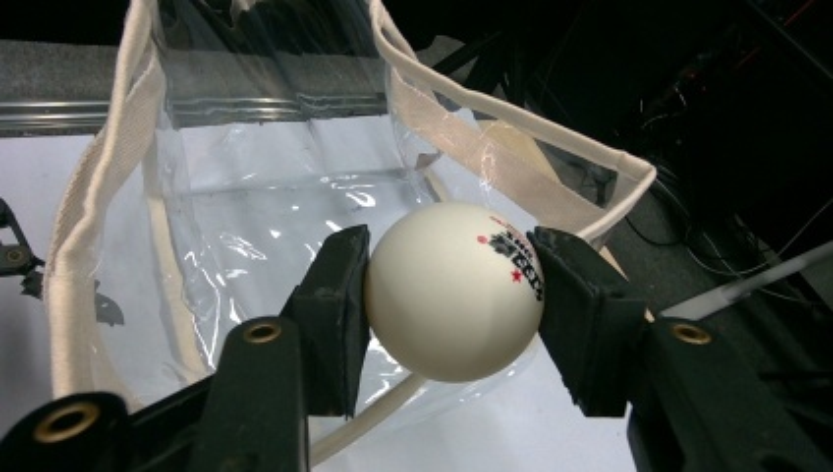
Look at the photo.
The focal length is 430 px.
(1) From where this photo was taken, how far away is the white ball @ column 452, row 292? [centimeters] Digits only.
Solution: 8.0
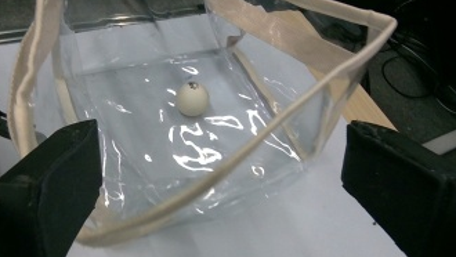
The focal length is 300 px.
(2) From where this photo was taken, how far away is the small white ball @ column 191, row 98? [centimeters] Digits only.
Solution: 35.8
